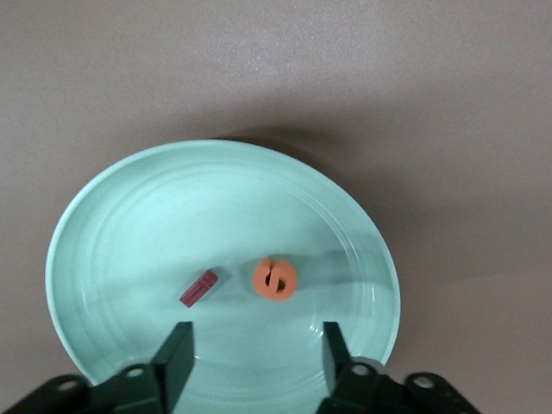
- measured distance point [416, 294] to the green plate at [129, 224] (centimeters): 17.4
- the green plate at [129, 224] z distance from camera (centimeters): 18.5
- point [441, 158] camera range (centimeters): 17.6
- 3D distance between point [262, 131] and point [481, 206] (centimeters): 12.8
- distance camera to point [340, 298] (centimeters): 19.7
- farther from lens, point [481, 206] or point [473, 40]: point [481, 206]
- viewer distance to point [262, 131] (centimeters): 17.5
